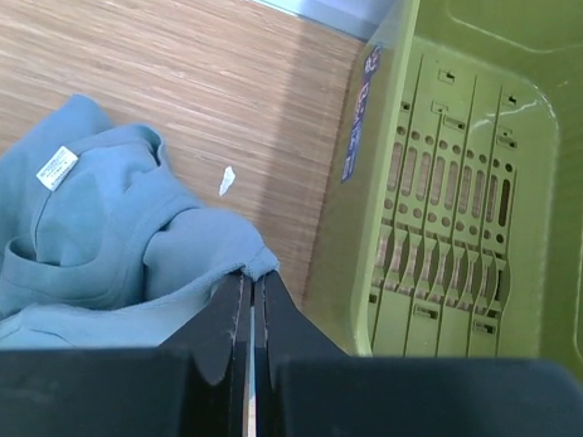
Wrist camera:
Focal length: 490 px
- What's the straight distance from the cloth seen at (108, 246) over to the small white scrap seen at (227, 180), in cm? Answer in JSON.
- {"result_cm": 15.8}
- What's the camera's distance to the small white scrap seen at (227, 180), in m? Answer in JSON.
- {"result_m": 0.452}
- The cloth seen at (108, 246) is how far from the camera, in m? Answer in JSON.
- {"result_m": 0.316}
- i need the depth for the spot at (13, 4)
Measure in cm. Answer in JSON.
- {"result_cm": 42.2}
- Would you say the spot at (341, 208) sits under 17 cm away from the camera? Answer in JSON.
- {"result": false}
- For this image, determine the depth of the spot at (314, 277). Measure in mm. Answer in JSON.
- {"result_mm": 432}
